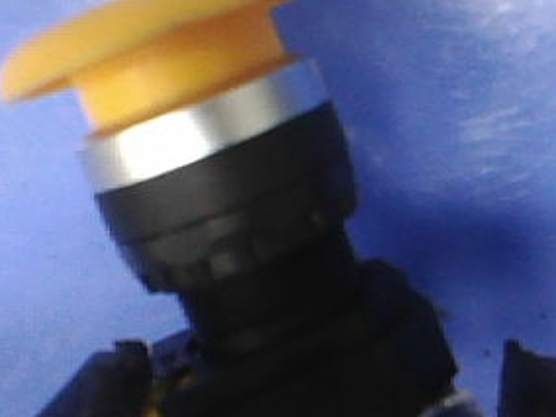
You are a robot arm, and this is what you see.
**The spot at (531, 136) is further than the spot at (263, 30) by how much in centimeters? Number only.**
3.0

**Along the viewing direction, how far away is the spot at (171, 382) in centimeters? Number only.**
11.5

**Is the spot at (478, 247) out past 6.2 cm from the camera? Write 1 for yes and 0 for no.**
1

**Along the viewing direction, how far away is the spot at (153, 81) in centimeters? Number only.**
10.2

